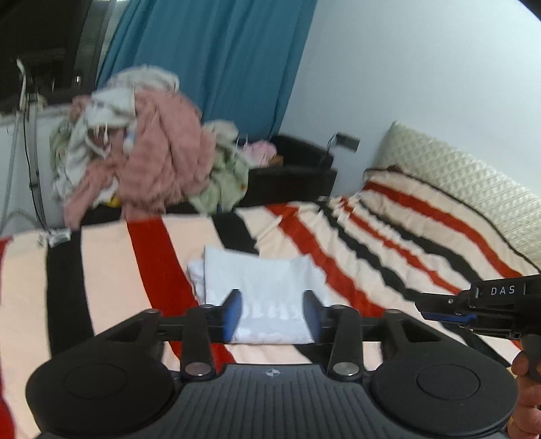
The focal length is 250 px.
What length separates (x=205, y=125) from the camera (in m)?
1.422

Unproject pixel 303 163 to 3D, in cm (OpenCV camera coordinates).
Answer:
(21.1, -51.2, 170.1)

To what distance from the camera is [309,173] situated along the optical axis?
4.783 feet

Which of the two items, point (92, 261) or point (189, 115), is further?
point (189, 115)

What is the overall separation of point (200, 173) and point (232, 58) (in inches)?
37.54

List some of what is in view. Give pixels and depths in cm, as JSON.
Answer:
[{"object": "striped blanket", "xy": [389, 230], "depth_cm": 98.1}, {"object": "folded white shirt", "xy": [260, 287], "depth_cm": 48.0}, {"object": "blue curtain", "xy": [220, 57], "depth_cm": 133.2}, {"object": "black chair", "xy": [298, 176], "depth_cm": 140.4}, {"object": "cream quilted pillow", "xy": [467, 182], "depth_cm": 98.0}]

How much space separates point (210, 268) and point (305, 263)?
0.224 metres

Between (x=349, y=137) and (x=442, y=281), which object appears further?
(x=349, y=137)

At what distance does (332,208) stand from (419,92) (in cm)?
99.4

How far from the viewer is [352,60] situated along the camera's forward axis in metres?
1.376

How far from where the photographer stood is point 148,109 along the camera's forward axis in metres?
0.867

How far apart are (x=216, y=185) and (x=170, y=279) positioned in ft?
2.855

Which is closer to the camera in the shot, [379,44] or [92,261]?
[92,261]

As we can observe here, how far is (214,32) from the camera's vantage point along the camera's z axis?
122.1cm

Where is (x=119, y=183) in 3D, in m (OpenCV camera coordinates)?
(-0.636, -0.218, 0.885)

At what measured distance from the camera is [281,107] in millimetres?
1892

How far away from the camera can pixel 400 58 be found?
1.125 meters

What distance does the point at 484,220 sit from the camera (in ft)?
3.010
